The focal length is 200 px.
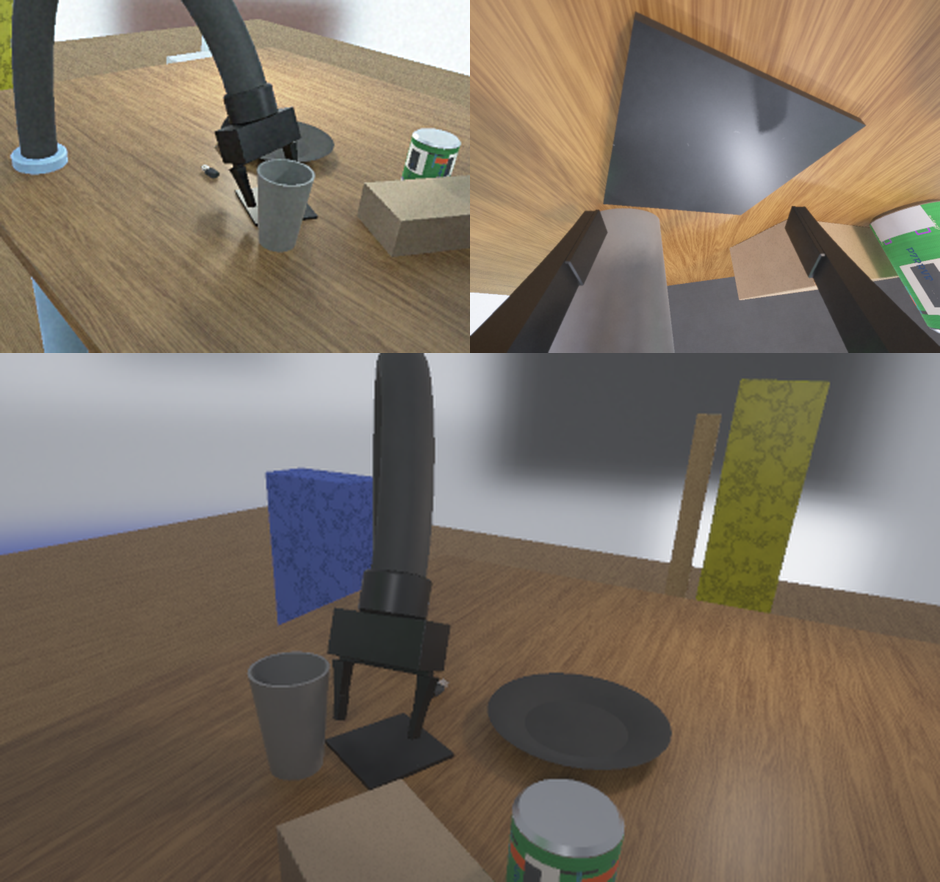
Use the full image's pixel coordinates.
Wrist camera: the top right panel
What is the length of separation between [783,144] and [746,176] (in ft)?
0.09

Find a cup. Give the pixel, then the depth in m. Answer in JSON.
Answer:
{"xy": [622, 292], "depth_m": 0.110}

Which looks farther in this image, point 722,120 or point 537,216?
point 537,216

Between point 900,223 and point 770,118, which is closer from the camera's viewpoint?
point 770,118

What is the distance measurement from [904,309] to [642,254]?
738mm

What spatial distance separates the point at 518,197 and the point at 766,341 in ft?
1.91

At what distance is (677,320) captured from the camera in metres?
0.50

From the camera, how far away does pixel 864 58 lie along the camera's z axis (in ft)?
0.23

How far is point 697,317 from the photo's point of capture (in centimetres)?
50.2

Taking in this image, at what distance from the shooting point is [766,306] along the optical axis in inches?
20.40

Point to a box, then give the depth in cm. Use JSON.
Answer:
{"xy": [783, 268], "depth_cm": 19.7}

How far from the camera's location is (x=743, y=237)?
9.54 inches

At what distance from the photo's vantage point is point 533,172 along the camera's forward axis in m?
0.10

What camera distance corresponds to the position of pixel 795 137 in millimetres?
94

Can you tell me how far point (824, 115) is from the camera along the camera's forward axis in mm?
84

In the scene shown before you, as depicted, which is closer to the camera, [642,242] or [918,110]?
[918,110]

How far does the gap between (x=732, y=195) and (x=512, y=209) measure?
0.444ft

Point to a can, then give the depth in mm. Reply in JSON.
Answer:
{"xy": [914, 252], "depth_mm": 197}

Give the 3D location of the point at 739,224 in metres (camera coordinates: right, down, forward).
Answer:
(0.034, 0.047, 0.200)

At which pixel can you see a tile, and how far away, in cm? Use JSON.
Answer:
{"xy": [710, 128], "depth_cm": 8.2}

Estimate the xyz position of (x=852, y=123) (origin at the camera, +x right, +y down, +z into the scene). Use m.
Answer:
(0.065, -0.023, 0.090)
